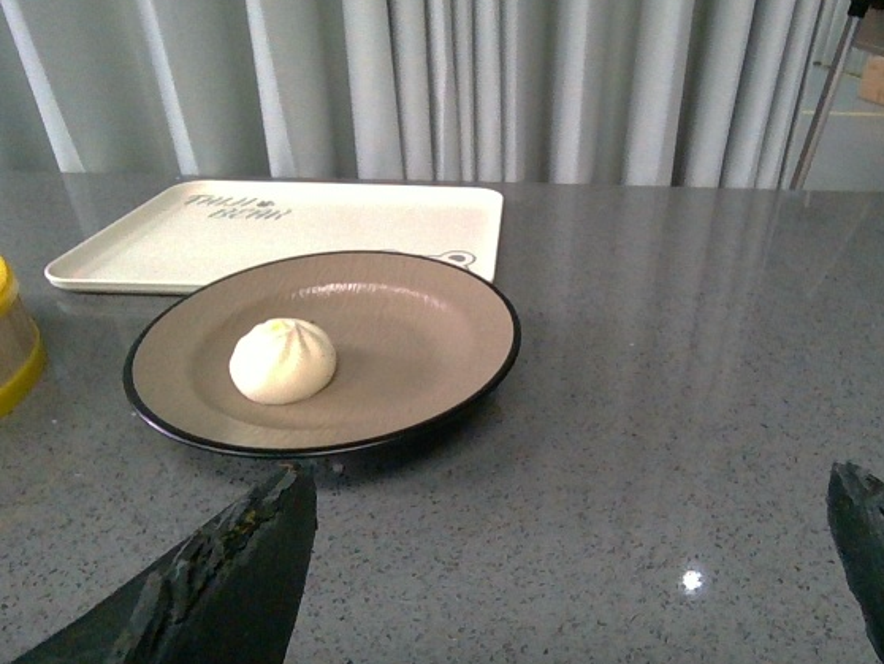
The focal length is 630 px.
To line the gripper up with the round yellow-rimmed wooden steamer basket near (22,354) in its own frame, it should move 31.9 cm to the left and 13.9 cm down.
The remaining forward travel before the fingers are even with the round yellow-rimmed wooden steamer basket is 26.4 cm.
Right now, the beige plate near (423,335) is 32.9 cm from the gripper tips.
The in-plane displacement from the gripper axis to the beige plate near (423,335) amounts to 6.5 cm to the left and 14.0 cm down.
